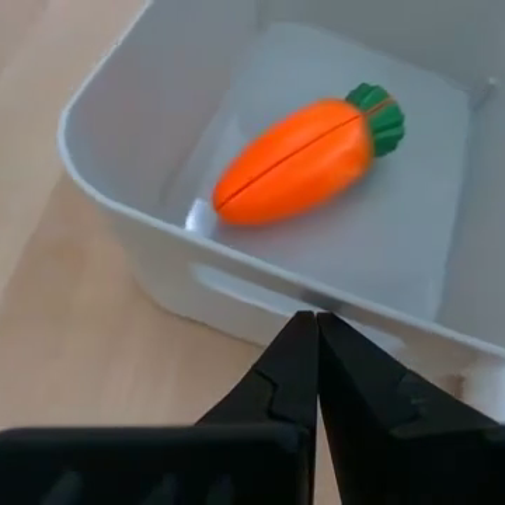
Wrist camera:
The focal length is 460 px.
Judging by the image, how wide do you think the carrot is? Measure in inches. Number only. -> 1.4
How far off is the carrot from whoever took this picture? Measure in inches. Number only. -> 6.8
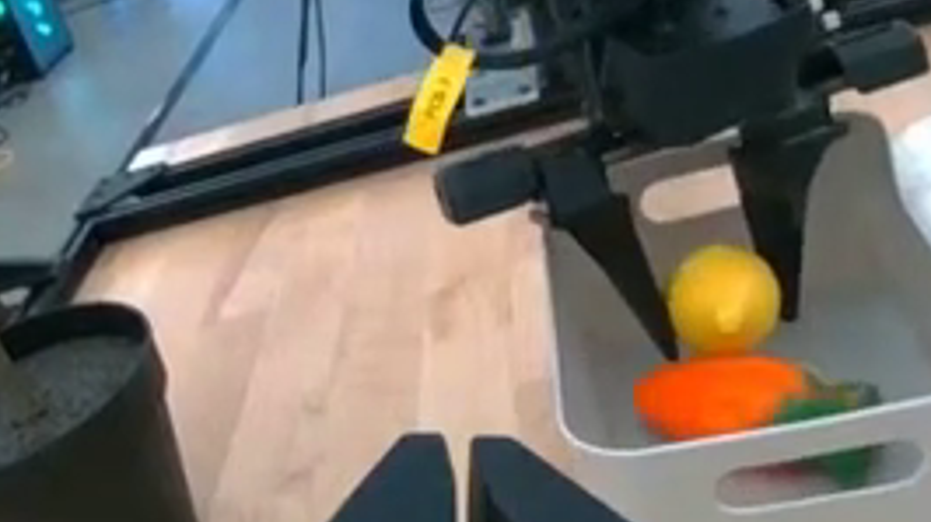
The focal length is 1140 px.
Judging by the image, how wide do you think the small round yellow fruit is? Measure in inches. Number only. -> 1.5
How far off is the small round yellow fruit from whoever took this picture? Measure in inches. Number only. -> 16.5
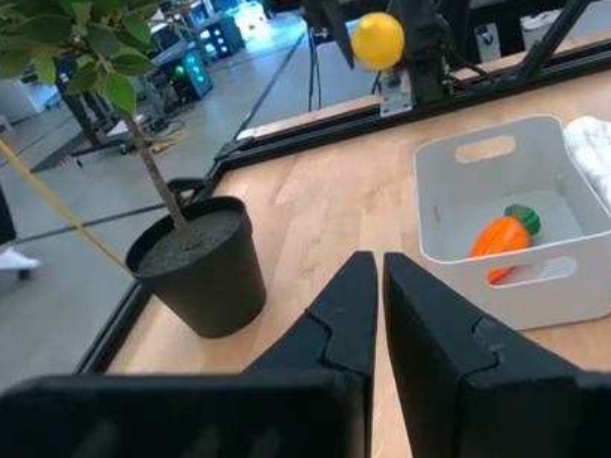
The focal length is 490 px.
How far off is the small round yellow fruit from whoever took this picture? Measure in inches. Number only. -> 14.9
